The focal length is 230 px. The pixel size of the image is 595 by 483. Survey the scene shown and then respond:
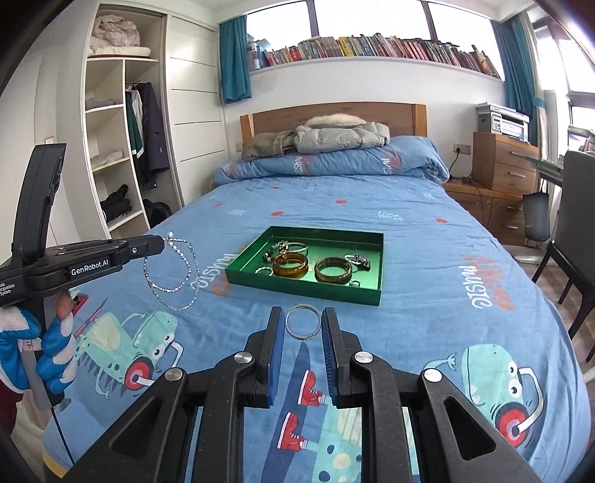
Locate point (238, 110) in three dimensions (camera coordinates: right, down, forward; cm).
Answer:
(-60.3, -133.9, 178.4)

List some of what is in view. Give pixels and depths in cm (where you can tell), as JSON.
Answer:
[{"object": "thin silver bangle", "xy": [288, 327]}, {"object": "green tray", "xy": [298, 286], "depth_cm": 40.2}]

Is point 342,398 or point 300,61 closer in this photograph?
point 342,398

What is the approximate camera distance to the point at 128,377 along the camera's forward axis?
259 mm

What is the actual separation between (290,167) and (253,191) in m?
0.367

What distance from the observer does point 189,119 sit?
4.698 ft

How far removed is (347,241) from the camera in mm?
567

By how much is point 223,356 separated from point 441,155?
203.7cm

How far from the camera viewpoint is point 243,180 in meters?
1.516

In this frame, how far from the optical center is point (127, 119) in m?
0.982

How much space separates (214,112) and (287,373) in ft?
7.242

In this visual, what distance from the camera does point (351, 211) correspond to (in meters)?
0.775

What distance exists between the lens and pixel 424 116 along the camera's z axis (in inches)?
54.12

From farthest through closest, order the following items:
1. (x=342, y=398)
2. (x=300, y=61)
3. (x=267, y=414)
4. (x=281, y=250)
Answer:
(x=300, y=61) → (x=281, y=250) → (x=267, y=414) → (x=342, y=398)

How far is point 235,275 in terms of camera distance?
44.2cm

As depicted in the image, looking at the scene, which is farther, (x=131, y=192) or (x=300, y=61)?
(x=300, y=61)

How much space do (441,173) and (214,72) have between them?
2.136 metres

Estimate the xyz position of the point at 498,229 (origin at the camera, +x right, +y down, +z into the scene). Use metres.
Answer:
(1.532, -0.189, 1.304)
